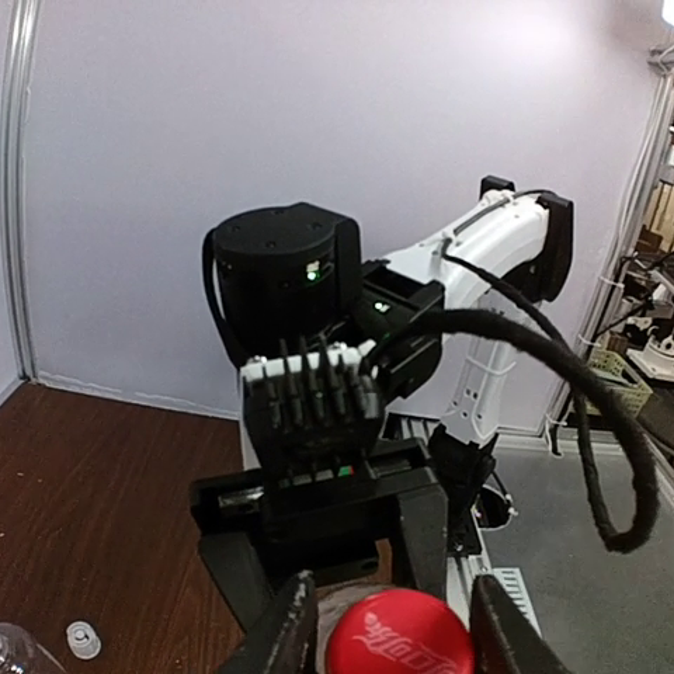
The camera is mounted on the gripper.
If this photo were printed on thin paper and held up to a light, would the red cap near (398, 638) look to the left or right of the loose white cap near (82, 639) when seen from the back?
Left.
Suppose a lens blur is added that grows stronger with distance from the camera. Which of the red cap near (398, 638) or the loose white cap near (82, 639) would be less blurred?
The red cap.
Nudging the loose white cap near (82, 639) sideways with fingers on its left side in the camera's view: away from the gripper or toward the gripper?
Toward the gripper.
